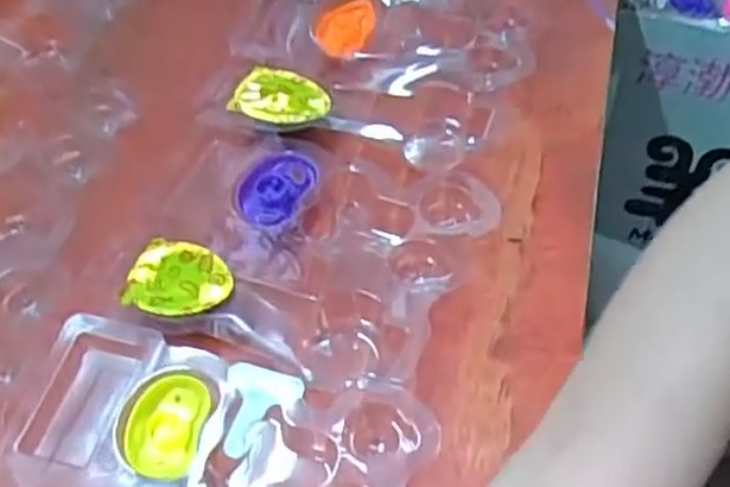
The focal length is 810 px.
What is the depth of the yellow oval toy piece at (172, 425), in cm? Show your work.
Opposite edges: (185, 371), (146, 478)
Real span ≈ 4.9 cm
Apparent span = √((185 − 146)² + (478 − 371)²) = 114 px
Depth = focal length × real span ÷ apparent span = 810 × 4.9 ÷ 114 = 34.8 cm
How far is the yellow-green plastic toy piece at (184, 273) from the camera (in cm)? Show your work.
Opposite edges: (125, 281), (234, 280)
Real span ≈ 5.1 cm
Apparent span = √((234 − 125)² + (281 − 280)²) = 109 px
Depth = focal length × real span ÷ apparent span = 810 × 5.1 ÷ 109 = 37.9 cm
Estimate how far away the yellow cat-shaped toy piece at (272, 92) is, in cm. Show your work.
Opposite edges: (234, 88), (331, 108)
Real span ≈ 5.4 cm
Apparent span = √((331 − 234)² + (108 − 88)²) = 99 px
Depth = focal length × real span ÷ apparent span = 810 × 5.4 ÷ 99 = 44.2 cm
